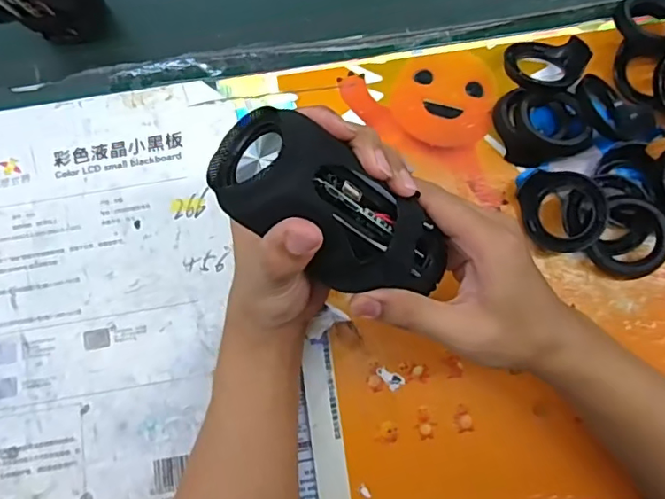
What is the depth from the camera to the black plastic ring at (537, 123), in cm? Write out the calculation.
Edges: (494, 128), (592, 129)
Real size parallel to the image plane ≈ 7.9 cm
Apparent size = √((592 - 494)² + (129 - 128)²) = 98 px
Focal length ≈ 540 px
Depth = focal length × real size / apparent size = 540 × 7.9 / 98 = 43.5 cm
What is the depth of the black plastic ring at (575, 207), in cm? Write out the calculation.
Edges: (520, 211), (608, 211)
Real size parallel to the image plane ≈ 6.8 cm
Apparent size = 608 - 520 = 88 px
Depth = focal length × real size / apparent size = 540 × 6.8 / 88 = 41.7 cm
